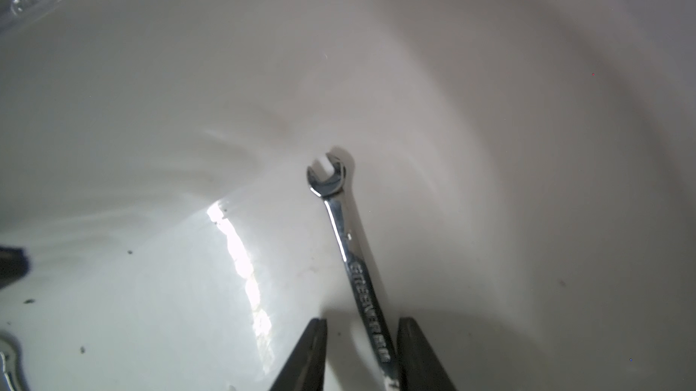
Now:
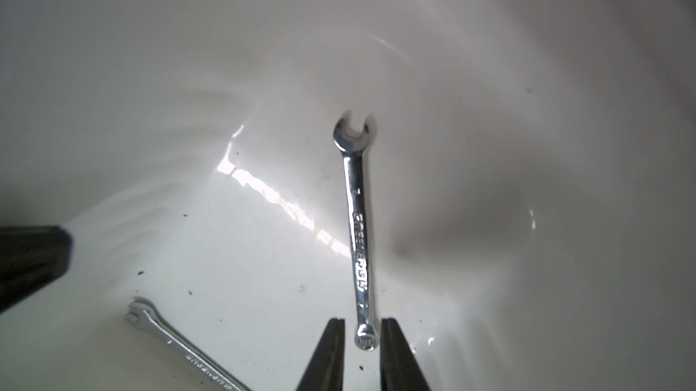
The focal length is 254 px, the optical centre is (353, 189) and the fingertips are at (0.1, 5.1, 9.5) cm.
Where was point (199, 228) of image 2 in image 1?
[137, 272]
